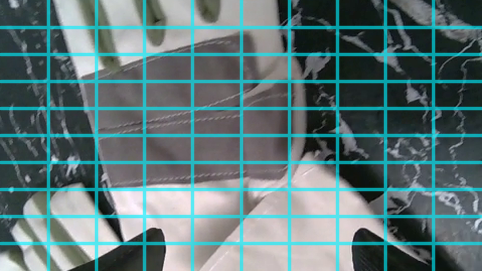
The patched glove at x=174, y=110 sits 10.8cm from the gripper's fingertips.
